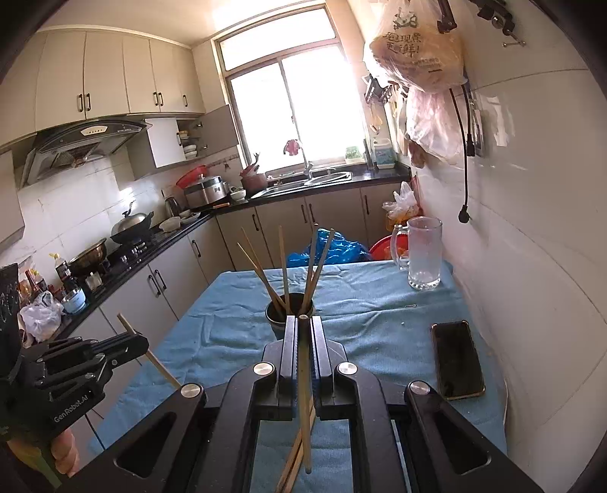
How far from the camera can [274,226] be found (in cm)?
165.2

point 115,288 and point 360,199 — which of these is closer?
point 115,288

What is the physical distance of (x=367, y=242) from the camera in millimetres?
1548

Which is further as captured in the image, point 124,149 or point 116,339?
point 124,149

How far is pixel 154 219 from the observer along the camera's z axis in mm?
1695

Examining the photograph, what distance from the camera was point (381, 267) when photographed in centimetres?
60.1

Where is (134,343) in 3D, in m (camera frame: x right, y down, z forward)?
(-0.137, 0.068, 0.151)

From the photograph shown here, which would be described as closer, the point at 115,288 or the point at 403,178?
the point at 115,288

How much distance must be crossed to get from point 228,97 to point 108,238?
1655 millimetres

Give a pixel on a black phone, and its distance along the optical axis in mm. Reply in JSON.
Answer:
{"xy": [457, 358], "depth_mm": 290}

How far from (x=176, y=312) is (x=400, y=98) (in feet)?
5.336

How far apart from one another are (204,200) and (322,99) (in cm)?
133.3

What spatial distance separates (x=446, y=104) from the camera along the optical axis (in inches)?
17.03

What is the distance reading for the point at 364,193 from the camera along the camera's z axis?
139.7 cm

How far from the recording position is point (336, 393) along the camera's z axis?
0.223ft

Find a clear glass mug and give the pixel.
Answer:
[423, 258]

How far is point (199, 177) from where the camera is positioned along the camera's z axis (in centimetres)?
167.1

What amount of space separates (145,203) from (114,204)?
1.099 ft

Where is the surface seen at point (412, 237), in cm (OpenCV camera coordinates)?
(24.3, -5.2, 45.5)
